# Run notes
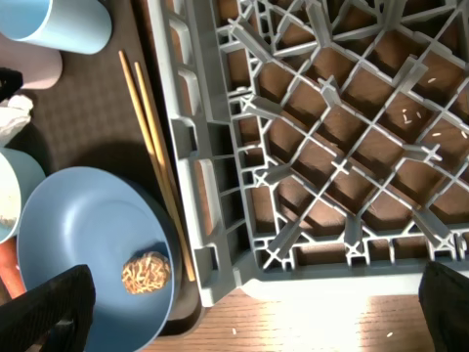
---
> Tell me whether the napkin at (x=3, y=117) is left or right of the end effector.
left
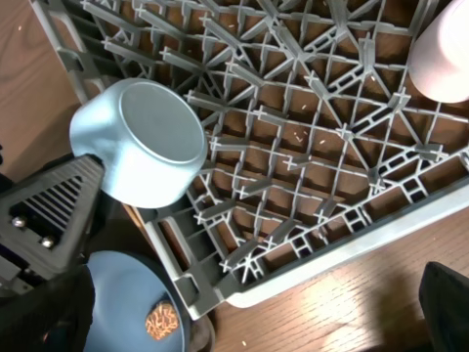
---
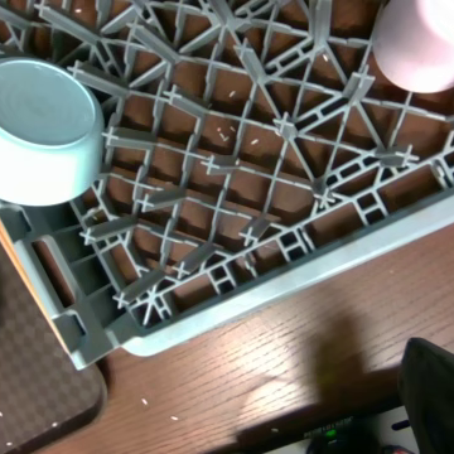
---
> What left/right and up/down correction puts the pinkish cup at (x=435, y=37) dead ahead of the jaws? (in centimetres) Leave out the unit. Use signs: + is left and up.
-12.9, 7.2
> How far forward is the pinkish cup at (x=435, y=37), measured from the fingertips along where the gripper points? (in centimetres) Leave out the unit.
16.7
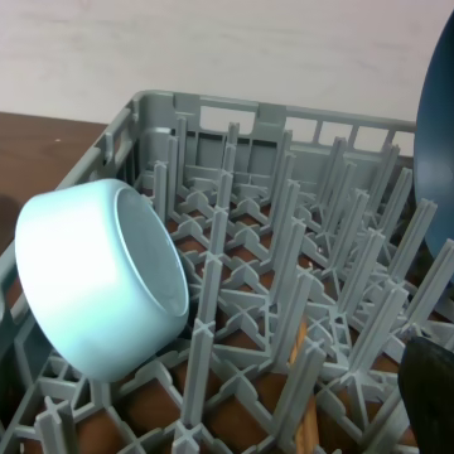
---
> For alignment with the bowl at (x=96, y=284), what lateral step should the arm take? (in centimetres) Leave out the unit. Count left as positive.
4.5
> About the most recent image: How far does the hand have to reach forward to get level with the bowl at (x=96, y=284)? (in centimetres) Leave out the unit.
9.0
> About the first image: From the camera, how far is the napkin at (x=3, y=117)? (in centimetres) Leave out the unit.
37.6
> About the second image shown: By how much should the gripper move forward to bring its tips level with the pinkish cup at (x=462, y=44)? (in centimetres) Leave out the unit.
16.5
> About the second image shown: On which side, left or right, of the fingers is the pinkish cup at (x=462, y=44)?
right
